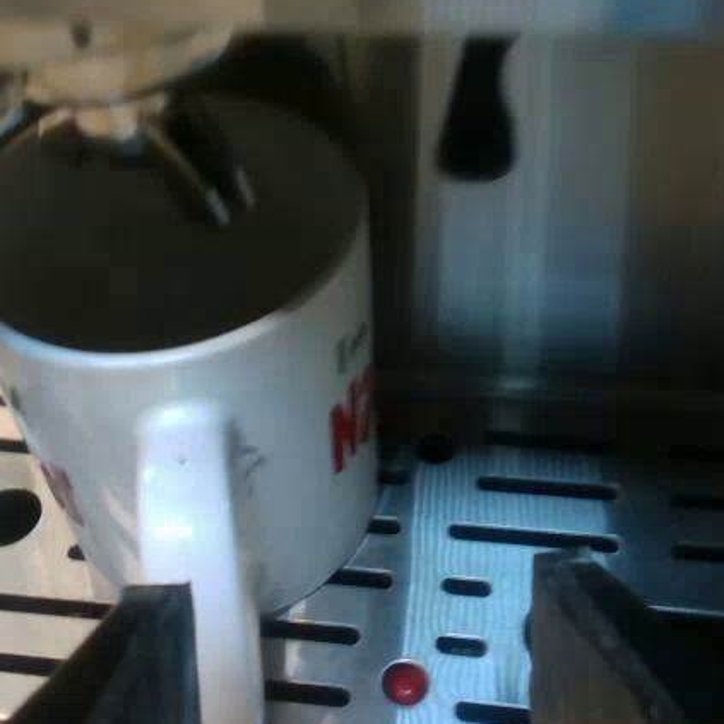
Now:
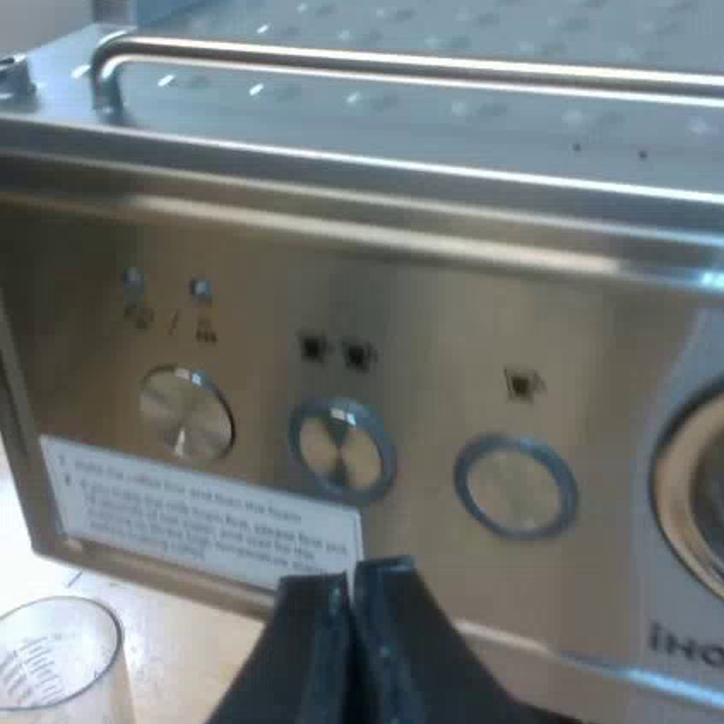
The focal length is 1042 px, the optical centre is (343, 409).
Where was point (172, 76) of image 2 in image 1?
out of view
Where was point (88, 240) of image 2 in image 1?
out of view
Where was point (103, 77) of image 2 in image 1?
out of view
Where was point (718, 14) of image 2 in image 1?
out of view
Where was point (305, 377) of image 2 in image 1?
out of view
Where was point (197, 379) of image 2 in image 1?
out of view
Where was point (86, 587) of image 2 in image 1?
out of view
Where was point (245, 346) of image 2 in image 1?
out of view
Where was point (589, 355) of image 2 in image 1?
out of view
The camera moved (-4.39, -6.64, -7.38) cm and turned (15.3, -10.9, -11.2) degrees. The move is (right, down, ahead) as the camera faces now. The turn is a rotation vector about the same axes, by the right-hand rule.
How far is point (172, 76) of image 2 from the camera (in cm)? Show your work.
Same point in image 1: out of view, so can't triangulate
Estimated depth ≈ 18.1 cm
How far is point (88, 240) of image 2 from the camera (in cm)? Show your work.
Same point in image 1: out of view, so can't triangulate
Estimated depth ≈ 17.6 cm
